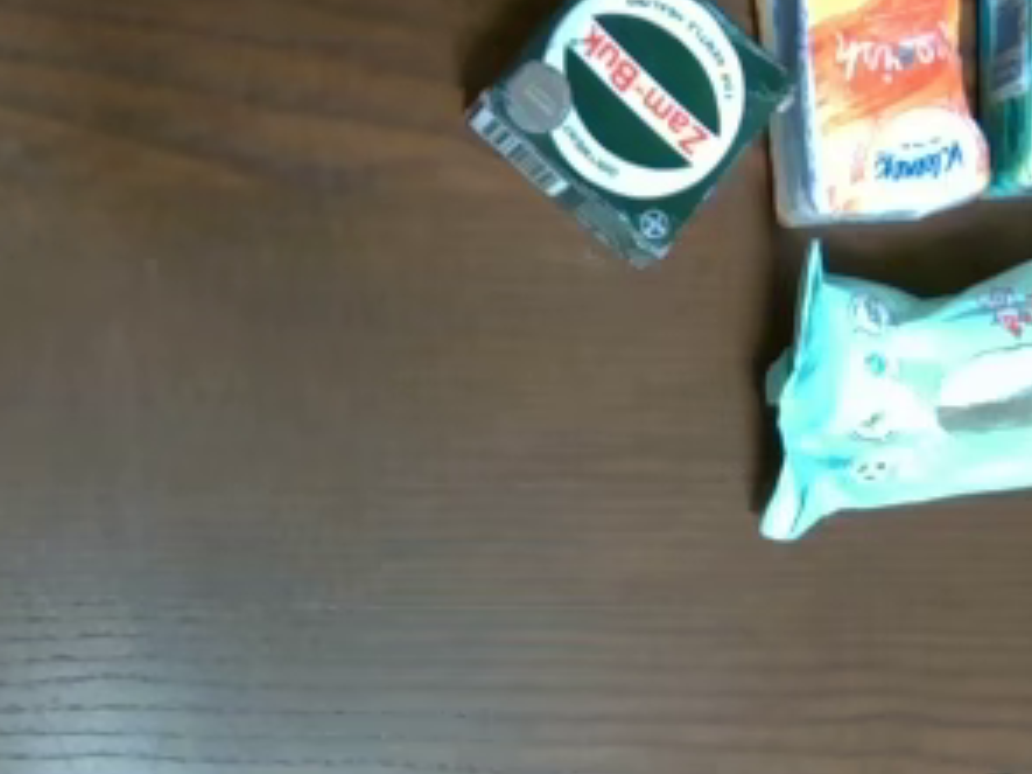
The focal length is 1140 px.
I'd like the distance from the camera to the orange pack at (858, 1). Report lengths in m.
0.300

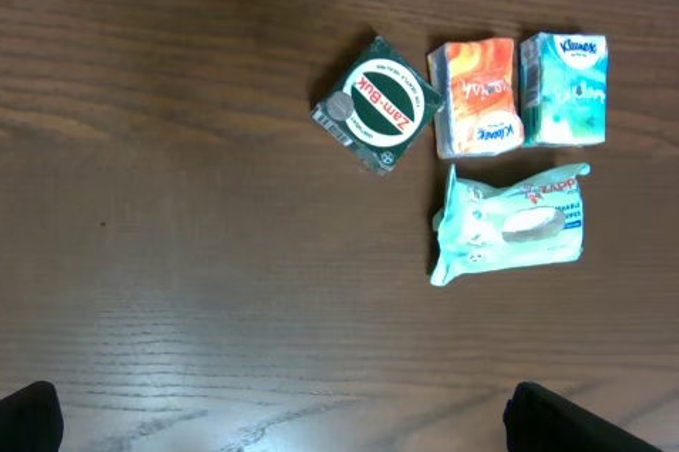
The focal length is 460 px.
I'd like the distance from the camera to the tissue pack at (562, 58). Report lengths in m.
0.308

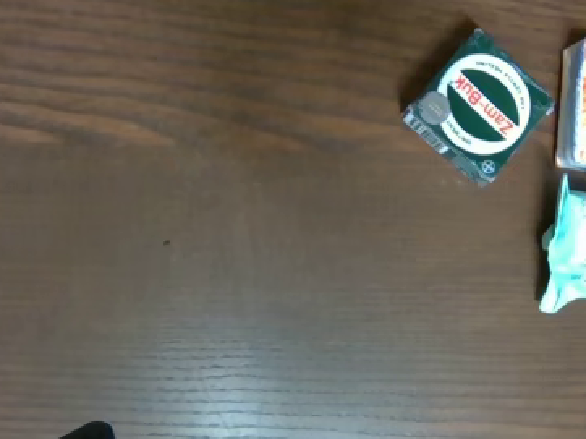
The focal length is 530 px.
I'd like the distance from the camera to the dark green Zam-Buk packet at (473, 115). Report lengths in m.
0.297

